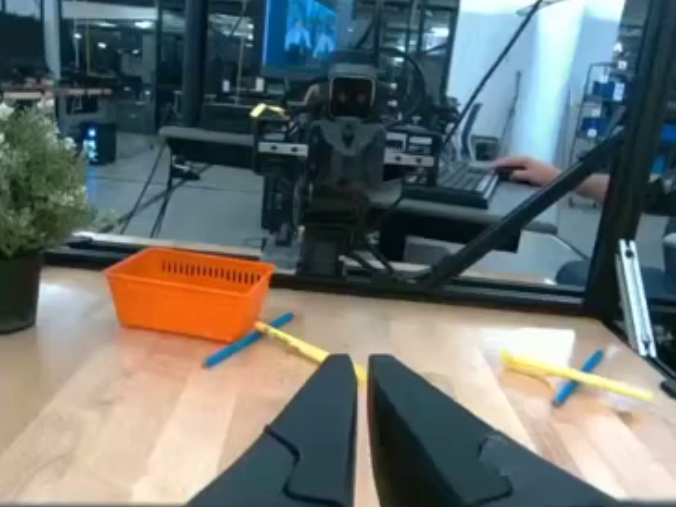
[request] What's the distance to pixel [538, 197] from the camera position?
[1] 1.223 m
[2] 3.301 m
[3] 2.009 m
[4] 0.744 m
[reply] 4
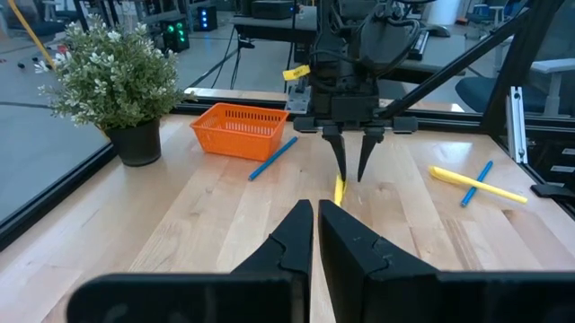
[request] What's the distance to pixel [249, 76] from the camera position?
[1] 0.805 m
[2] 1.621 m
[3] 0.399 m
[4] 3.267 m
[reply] 4
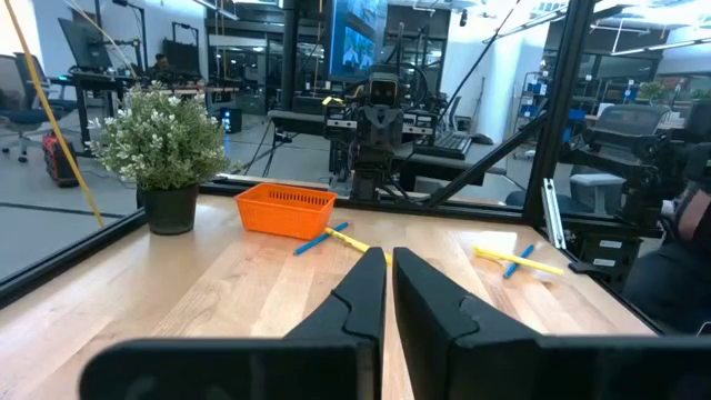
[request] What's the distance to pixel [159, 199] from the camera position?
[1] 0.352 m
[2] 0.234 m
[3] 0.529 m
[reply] 3
